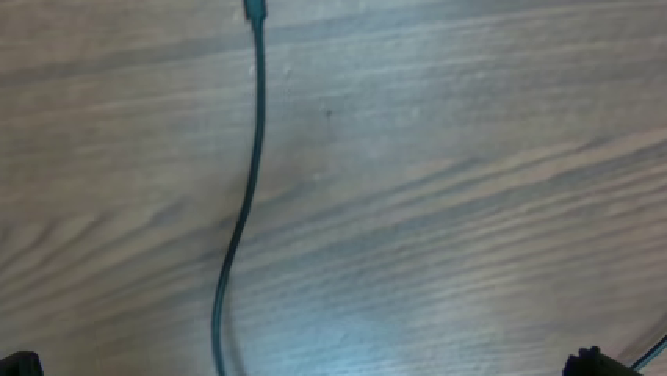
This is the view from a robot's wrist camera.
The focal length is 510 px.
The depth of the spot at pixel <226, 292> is 12.2 inches.
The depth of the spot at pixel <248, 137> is 11.8 inches.
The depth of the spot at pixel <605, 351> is 13.0 inches.
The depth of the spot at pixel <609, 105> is 12.2 inches.
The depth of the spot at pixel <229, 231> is 12.0 inches.
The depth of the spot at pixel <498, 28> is 11.8 inches.
